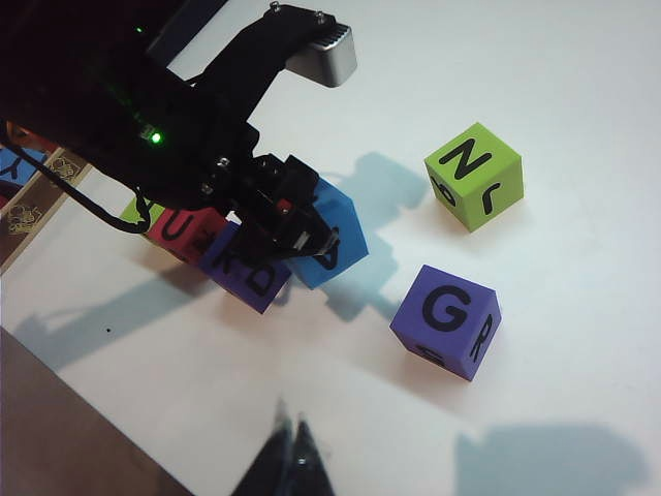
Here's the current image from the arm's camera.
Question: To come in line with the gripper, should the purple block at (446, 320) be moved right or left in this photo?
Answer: left

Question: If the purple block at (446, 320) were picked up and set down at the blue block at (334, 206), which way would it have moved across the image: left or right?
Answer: left

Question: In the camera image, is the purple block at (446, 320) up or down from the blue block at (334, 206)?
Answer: down

